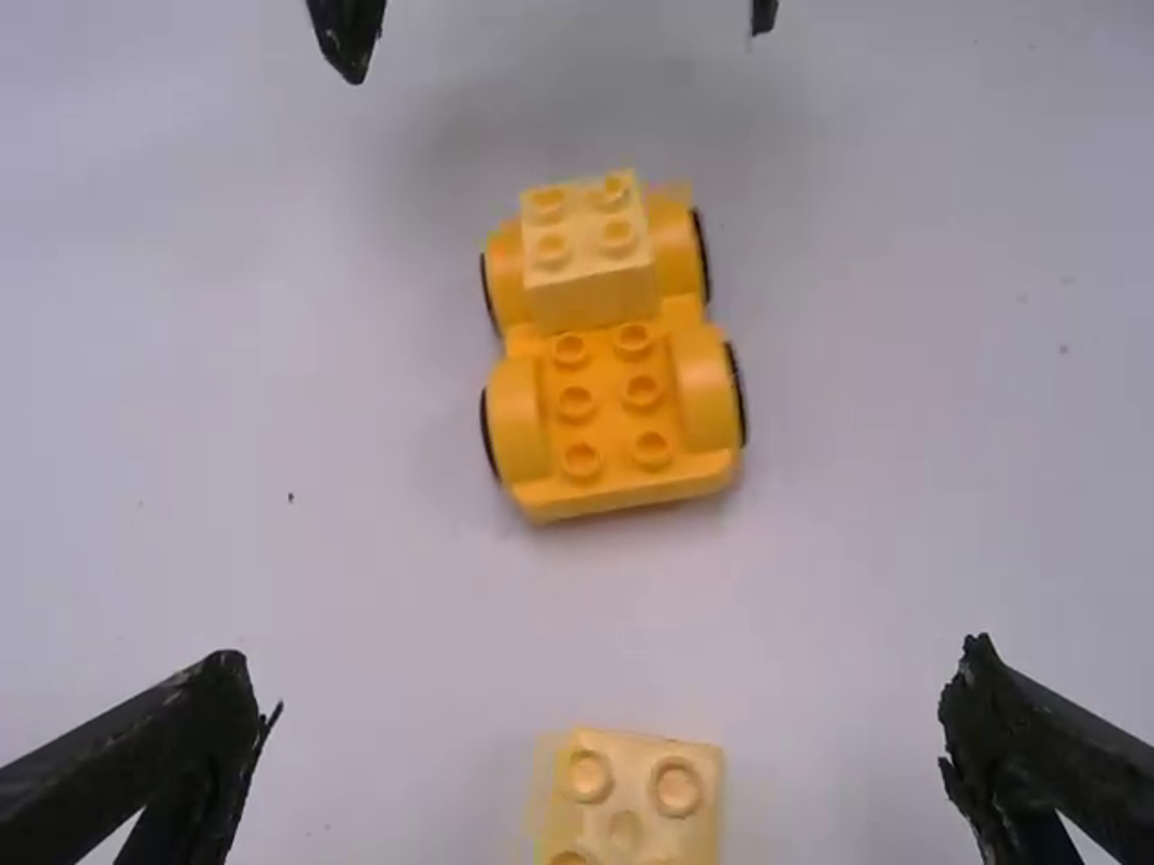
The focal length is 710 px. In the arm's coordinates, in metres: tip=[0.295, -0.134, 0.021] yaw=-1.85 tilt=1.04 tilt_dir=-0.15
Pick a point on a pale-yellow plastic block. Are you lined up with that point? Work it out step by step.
Pale-yellow plastic block: pixel (633, 795)
Spot straight below the gripper: (644, 742)
Gap right in the image ~ -0.003 m
Gap up in the image ~ -0.008 m
Image right, in the arm's axes = (cos(yaw), sin(yaw)) = (cos(-1.85), sin(-1.85)) = (-0.276, -0.961)
Image up, in the arm's axes = (-sin(yaw), cos(yaw)) = (0.961, -0.276)
Move = gap right * image right + gap up * image up = -0.003 * (-0.276, -0.961) + (-0.008) * (0.961, -0.276) = (-0.007, 0.005) m
Target = tip + move = (0.295, -0.134) + (-0.007, 0.005) = (0.288, -0.129) m
Length of the move = sqrt((-0.007)**2 + 0.005**2) = 0.009 m
Lined up (within 0.02 m)? 0.009 < 0.02, so yes
